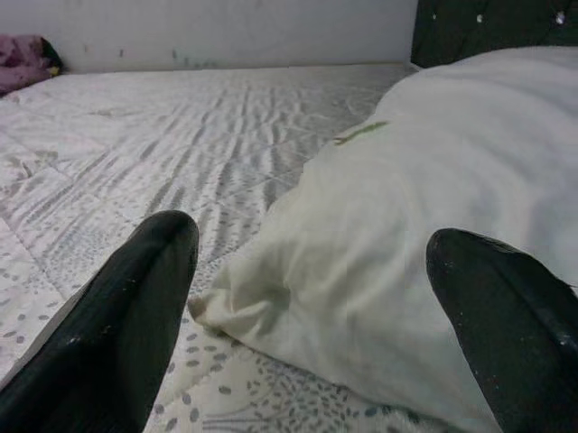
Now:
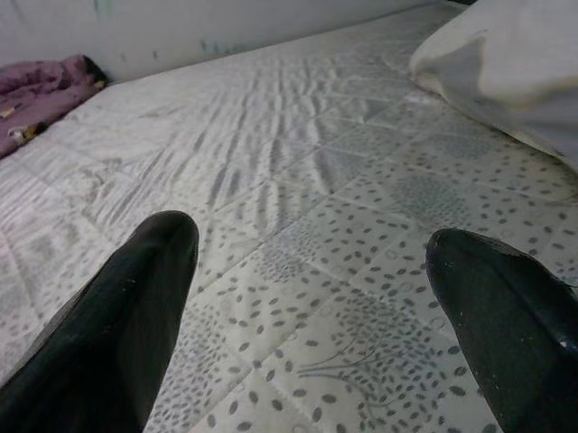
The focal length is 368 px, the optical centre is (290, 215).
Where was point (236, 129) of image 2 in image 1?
[190, 144]
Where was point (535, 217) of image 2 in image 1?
hidden
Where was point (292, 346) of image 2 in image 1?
[202, 392]
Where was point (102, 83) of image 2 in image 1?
[56, 70]
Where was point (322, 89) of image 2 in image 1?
[284, 121]
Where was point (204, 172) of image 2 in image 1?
[146, 184]
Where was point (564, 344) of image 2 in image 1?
on the gripper
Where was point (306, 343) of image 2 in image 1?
[219, 389]
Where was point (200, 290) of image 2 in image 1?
hidden
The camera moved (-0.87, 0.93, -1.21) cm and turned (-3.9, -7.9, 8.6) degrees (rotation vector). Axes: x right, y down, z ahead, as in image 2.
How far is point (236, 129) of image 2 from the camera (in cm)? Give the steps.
In image 1: (190, 144)
Lens distortion: small
Without the rotation = (190, 144) rotated by (3.9, 7.9, -8.6) degrees = (231, 132)
Disparity in x = 231 − 236 = -5 px, too small to triangulate
Estimated depth ≈ 67.5 cm
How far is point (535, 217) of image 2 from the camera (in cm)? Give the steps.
In image 1: hidden, so can't triangulate
Estimated depth ≈ 32.5 cm
